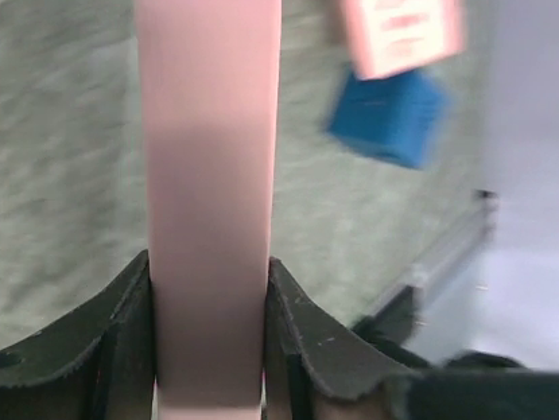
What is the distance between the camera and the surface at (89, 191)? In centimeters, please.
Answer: The surface at (89, 191) sits about 26.9 centimeters away.
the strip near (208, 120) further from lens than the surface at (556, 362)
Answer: No.
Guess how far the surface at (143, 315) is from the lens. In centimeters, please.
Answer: Depth: 11.4 centimeters.
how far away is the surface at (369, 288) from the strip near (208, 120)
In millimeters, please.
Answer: Roughly 447 millimeters.
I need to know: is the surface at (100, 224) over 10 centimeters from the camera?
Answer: Yes.
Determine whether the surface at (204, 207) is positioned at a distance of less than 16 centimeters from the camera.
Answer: Yes.
